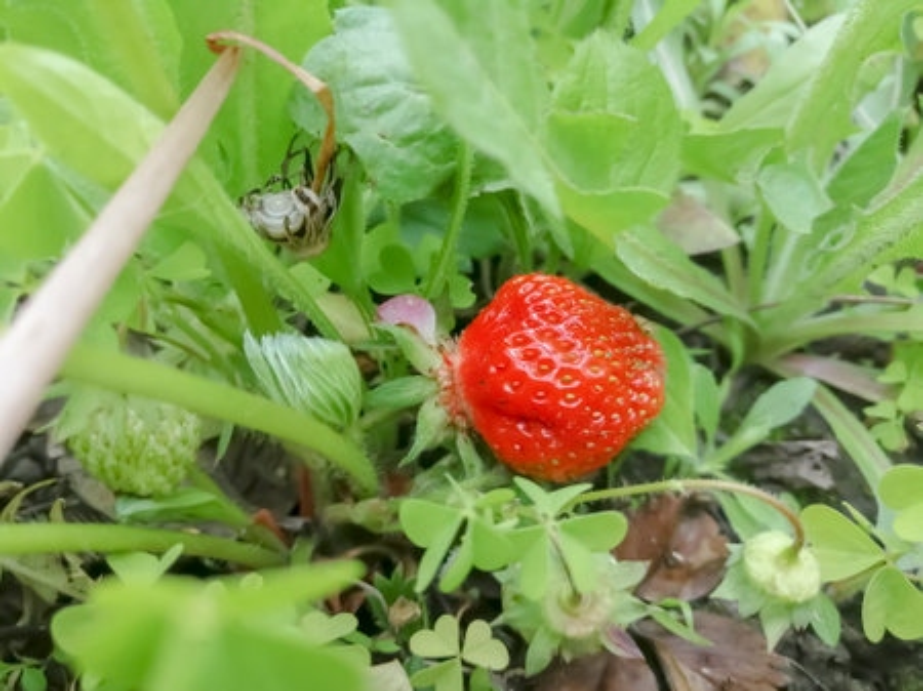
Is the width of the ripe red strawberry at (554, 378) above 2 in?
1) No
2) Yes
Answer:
1
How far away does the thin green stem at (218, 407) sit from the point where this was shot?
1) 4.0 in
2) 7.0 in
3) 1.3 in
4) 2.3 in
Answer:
2
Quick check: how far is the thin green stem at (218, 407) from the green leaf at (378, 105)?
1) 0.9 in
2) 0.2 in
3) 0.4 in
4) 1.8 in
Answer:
4
